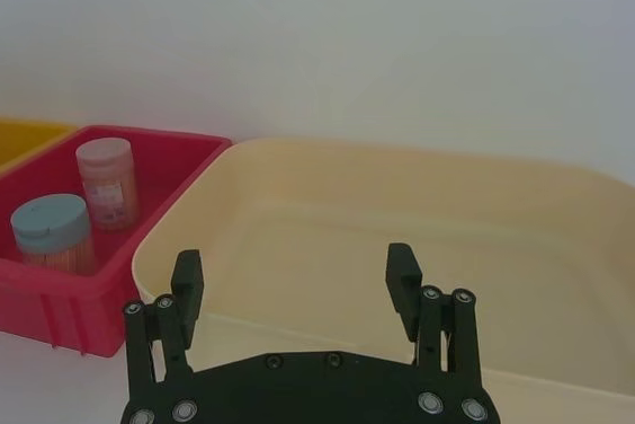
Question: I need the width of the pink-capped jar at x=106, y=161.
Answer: approximately 0.045 meters

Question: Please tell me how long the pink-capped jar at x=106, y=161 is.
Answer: approximately 0.088 meters

